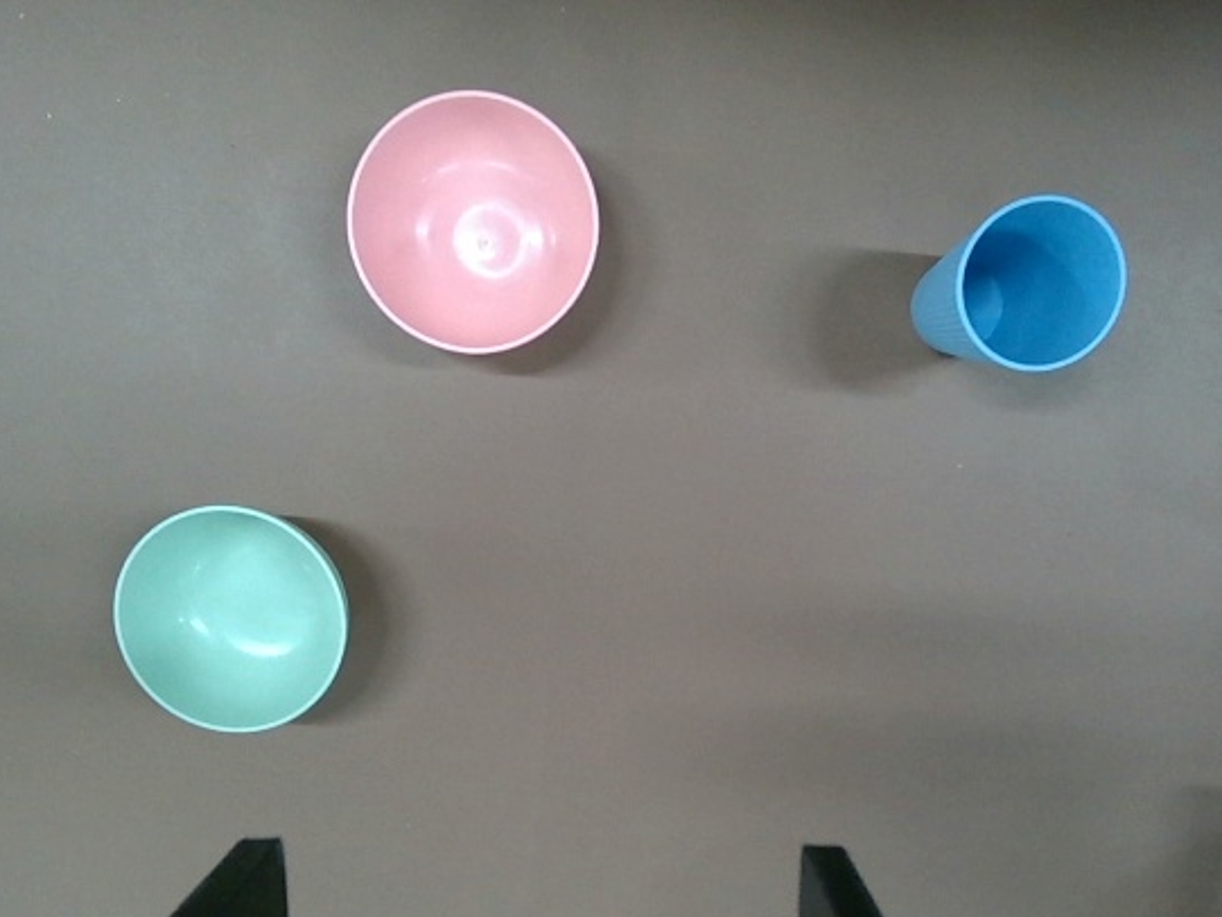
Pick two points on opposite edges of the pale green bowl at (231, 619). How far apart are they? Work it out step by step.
Real size: about 13.5 cm
Edges: (231, 507), (231, 732)
Size in the image = 732 - 507 = 225 px
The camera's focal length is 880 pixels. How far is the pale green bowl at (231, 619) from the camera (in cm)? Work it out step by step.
Distance from the camera = focal length * real size / size in the image = 880 * 13.5 / 225 = 52.8 cm
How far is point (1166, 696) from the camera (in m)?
0.560
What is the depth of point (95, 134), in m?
0.513
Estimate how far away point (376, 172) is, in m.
0.474
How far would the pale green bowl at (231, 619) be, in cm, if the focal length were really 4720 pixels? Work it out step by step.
Distance from the camera = focal length * real size / size in the image = 4720 * 13.5 / 225 = 283.2 cm
